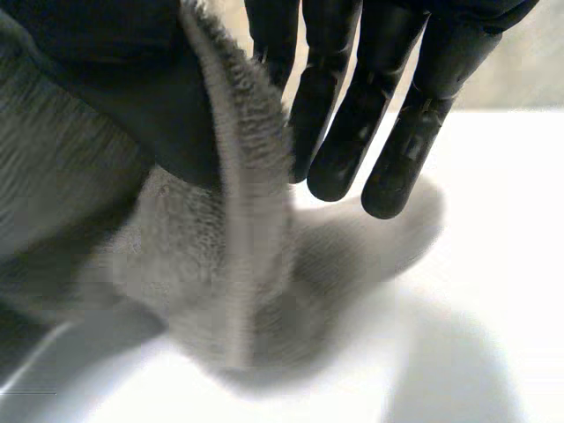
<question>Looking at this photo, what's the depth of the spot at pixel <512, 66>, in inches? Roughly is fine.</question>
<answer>21in</answer>
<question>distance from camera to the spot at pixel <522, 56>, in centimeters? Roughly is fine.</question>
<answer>52cm</answer>
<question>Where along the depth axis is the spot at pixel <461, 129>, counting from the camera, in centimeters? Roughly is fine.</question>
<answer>49cm</answer>
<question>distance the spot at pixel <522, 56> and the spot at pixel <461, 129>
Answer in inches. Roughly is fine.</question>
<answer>7in</answer>
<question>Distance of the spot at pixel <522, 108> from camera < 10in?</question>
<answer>no</answer>
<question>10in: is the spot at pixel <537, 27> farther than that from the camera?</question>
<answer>yes</answer>
